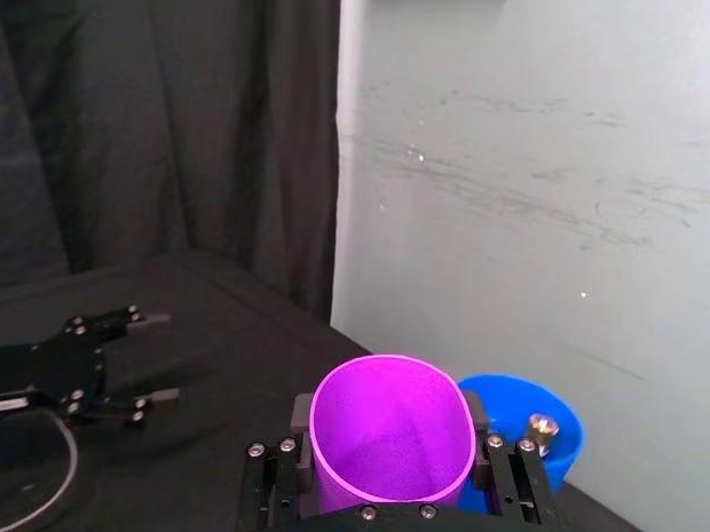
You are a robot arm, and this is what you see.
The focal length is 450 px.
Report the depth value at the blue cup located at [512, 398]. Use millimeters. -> 239 mm
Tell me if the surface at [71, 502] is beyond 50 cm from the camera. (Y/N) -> N
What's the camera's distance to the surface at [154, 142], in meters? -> 0.732 m
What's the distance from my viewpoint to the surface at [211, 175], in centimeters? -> 81.2 cm
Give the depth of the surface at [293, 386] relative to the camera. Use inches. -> 19.9 in
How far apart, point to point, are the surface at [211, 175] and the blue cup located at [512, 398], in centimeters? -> 70.8 cm
